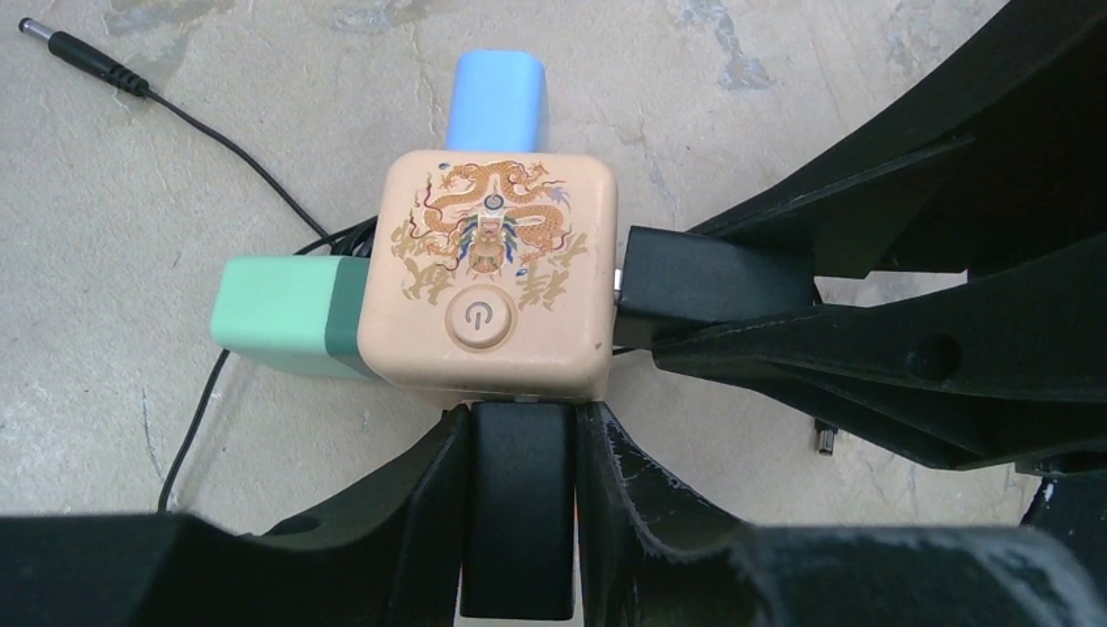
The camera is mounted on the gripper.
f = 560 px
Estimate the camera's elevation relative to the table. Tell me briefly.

The lens's height over the table is 19.5 centimetres.

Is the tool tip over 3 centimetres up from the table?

Yes

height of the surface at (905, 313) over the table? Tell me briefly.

Relative to the table, the height of the surface at (905, 313) is 12.4 centimetres.

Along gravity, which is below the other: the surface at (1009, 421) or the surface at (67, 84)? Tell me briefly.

The one that's lower is the surface at (67, 84).

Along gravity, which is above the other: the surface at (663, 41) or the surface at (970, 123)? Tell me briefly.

The one that's higher is the surface at (970, 123).

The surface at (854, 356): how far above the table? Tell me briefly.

Relative to the table, the height of the surface at (854, 356) is 11.3 centimetres.

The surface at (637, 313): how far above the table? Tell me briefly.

Relative to the table, the height of the surface at (637, 313) is 7.0 centimetres.

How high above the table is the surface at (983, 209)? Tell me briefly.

The surface at (983, 209) is 12.0 centimetres above the table.

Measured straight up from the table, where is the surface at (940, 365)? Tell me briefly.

The surface at (940, 365) is 12.8 centimetres above the table.

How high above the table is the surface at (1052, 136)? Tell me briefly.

The surface at (1052, 136) is 14.1 centimetres above the table.

